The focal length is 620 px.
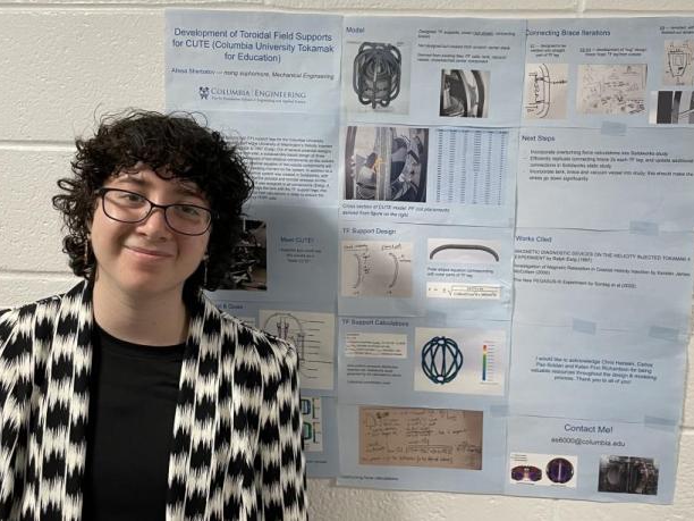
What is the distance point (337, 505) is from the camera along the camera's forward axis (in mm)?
1287

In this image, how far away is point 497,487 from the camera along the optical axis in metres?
1.26

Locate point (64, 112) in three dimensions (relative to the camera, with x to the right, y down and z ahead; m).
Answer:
(-0.56, -0.29, 1.23)

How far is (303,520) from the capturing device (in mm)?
1094

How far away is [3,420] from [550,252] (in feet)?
3.25

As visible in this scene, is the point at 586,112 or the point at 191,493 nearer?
the point at 191,493

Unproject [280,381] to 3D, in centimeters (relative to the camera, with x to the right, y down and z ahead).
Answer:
(-11, 21, 108)

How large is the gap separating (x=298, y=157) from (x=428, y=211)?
0.89 ft

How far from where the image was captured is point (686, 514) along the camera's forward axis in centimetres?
123

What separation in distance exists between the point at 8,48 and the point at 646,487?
1.52 metres

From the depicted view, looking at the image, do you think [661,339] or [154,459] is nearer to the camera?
[154,459]

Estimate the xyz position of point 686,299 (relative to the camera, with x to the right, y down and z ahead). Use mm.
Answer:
(641, 73, 1179)

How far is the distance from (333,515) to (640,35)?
43.4 inches

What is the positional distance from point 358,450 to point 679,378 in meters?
0.64

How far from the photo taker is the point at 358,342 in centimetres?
125

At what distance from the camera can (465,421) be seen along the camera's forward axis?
4.10 feet

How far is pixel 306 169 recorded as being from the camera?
121 cm

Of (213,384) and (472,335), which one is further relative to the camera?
(472,335)

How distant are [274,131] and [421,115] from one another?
0.28 m

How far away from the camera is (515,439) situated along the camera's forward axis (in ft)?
4.10

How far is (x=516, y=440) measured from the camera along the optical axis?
4.10ft
